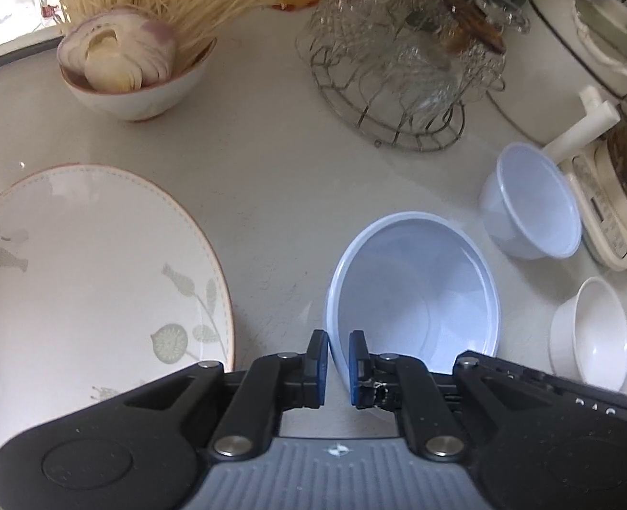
nearer the camera? point <284, 103> or point <191, 252> point <191, 252>
Point <625, 364> — depth? I need it in cm. approximately 24.8 cm
I'd like to know the distance between point <625, 364> and point <134, 209>. I need it in cm. approximately 44.1 cm
closer one? point <363, 218> / point <94, 252> point <94, 252>
is point <134, 209> nearer to camera compared to point <418, 188> yes
